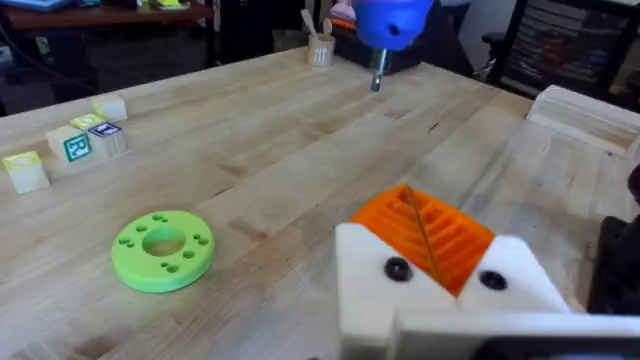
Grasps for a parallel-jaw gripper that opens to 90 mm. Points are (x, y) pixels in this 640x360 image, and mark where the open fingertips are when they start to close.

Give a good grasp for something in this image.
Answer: [[85, 159], [135, 137]]

